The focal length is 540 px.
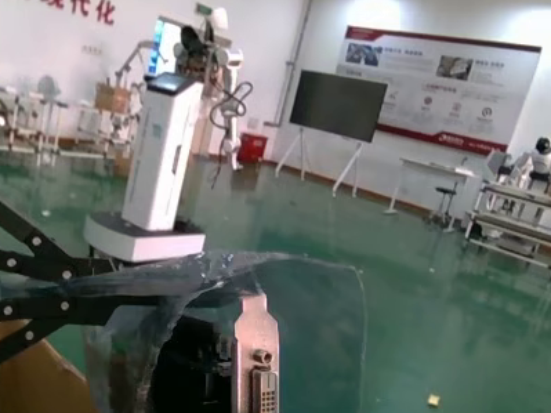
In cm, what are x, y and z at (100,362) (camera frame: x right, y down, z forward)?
(-7.3, 6.5, 21.6)

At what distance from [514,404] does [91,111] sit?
5.105 meters

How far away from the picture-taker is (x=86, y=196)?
461.2 centimetres

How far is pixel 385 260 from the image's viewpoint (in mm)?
4753

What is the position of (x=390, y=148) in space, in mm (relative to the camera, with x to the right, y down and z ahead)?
(1462, -742, 7208)

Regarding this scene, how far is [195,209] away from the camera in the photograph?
4871mm

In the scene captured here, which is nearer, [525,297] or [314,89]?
[525,297]

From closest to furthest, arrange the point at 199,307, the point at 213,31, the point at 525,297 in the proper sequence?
the point at 199,307 < the point at 213,31 < the point at 525,297

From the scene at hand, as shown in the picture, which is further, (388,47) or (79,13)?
(388,47)

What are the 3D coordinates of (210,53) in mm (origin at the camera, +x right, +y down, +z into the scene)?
(-374, -869, 3102)

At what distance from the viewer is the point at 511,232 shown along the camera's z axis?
6.126 metres

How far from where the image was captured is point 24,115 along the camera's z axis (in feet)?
18.130

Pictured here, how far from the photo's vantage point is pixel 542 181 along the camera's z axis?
611.7 centimetres

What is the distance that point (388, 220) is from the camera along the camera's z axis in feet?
21.155

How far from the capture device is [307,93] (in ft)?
24.303

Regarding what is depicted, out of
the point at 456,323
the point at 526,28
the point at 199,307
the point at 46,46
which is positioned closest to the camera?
the point at 199,307

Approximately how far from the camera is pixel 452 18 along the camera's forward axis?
6850 mm

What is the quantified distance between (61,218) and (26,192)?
2.024 ft

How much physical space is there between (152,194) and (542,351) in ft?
8.604

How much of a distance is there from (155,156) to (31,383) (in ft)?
7.747

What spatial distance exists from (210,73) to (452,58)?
14.974 ft

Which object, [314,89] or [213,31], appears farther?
[314,89]

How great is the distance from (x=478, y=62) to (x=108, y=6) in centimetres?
432.7
